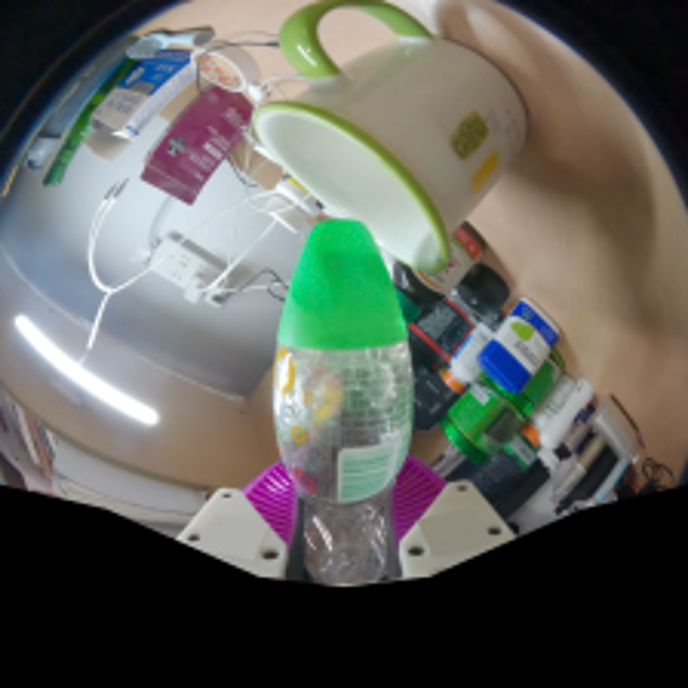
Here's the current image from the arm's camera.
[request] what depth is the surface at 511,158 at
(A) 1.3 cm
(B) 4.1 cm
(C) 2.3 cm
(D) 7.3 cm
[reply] D
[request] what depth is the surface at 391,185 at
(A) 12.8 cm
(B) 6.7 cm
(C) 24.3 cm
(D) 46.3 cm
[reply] A
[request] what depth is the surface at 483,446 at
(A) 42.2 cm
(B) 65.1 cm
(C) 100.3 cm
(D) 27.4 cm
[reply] D
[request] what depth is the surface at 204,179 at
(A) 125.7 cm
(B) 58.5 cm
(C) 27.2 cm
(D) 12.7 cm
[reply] C
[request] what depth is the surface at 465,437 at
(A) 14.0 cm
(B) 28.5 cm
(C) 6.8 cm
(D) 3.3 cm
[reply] B
